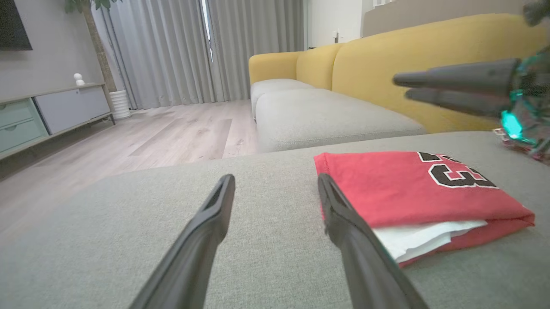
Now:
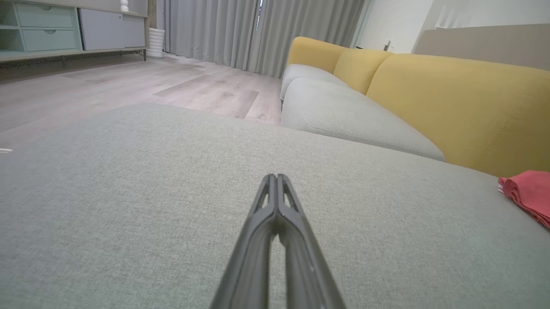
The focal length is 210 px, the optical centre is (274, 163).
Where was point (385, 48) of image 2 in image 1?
[335, 40]
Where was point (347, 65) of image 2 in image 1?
[306, 67]
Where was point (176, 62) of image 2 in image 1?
[145, 116]
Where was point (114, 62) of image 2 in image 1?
[84, 135]
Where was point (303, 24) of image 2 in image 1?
[254, 41]
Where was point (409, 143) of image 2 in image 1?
[384, 126]
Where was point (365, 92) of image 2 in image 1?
[330, 88]
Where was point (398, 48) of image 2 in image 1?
[347, 37]
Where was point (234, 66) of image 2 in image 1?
[203, 101]
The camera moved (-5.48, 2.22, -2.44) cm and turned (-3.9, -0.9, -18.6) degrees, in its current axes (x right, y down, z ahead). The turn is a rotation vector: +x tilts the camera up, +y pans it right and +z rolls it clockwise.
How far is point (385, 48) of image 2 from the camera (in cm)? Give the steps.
Match in image 1: (335, 40)
Lens distortion: small
With the camera's turn undone = (335, 40) rotated by (3.9, 0.9, 18.6) degrees = (381, 48)
Parallax in x = 381 - 385 = -4 px, too small to triangulate
Depth by eye ≈ 207.5 cm
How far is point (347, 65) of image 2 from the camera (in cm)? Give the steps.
Match in image 1: (306, 67)
Lens distortion: small
With the camera's turn undone = (306, 67) rotated by (3.9, 0.9, 18.6) degrees = (343, 66)
Parallax in x = 343 - 347 = -4 px, too small to triangulate
Depth by eye ≈ 215.3 cm
